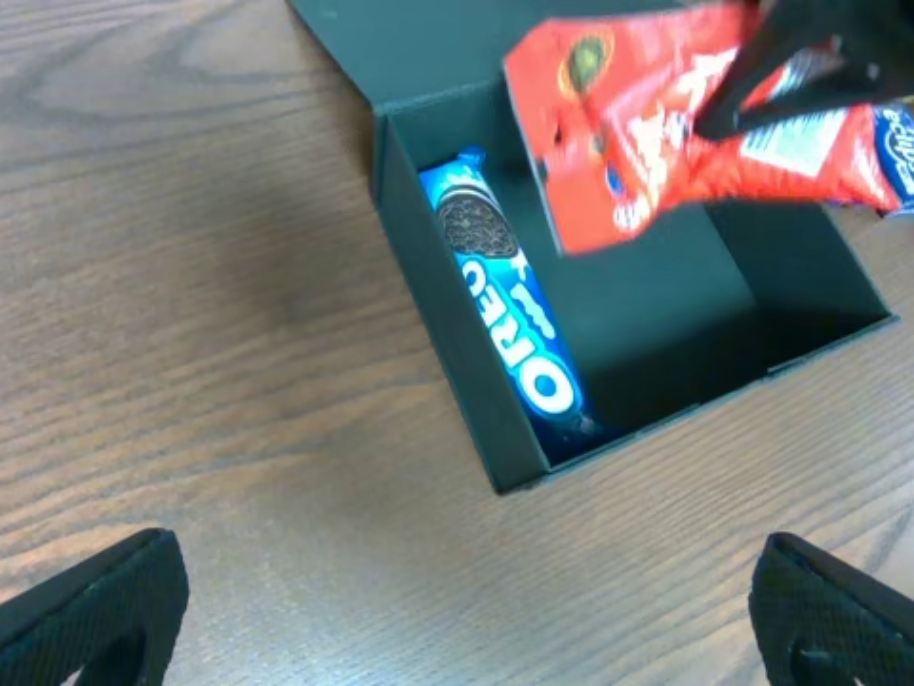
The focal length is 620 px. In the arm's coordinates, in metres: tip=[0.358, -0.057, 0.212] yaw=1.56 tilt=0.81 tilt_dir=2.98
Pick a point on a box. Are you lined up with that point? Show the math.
Box: pixel (707, 305)
Spot straight below the gripper: (390, 565)
Gap right in the picture ≈ 0.182 m
Gap up in the picture ≈ 0.149 m
Picture right, in the arm's axes = (cos(yaw), sin(yaw)) = (cos(1.56), sin(1.56)) = (0.011, 1.000)
Picture up, in the arm's axes = (-sin(yaw), cos(yaw)) = (-1.000, 0.011)
Move = gap right × picture right + gap up × picture up = 0.182 × (0.011, 1.000) + 0.149 × (-1.000, 0.011) = (-0.147, 0.184) m
Target = tip + move = (0.358, -0.057) + (-0.147, 0.184) = (0.211, 0.127) m
Length of the move = √((-0.147)² + 0.184²) = 0.236 m
Lined up (within 0.02 m)? 0.236 ≥ 0.02, so no
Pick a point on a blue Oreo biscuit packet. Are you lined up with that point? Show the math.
Blue Oreo biscuit packet: pixel (503, 286)
Spot straight below the gripper: (390, 565)
Gap right in the picture ≈ 0.047 m
Gap up in the picture ≈ 0.131 m
Picture right, in the arm's axes = (cos(yaw), sin(yaw)) = (cos(1.56), sin(1.56)) = (0.011, 1.000)
Picture up, in the arm's axes = (-sin(yaw), cos(yaw)) = (-1.000, 0.011)
Move = gap right × picture right + gap up × picture up = 0.047 × (0.011, 1.000) + 0.131 × (-1.000, 0.011) = (-0.130, 0.048) m
Target = tip + move = (0.358, -0.057) + (-0.130, 0.048) = (0.228, -0.009) m
Length of the move = √((-0.130)² + 0.048²) = 0.139 m
Lined up (within 0.02 m)? 0.139 ≥ 0.02, so no
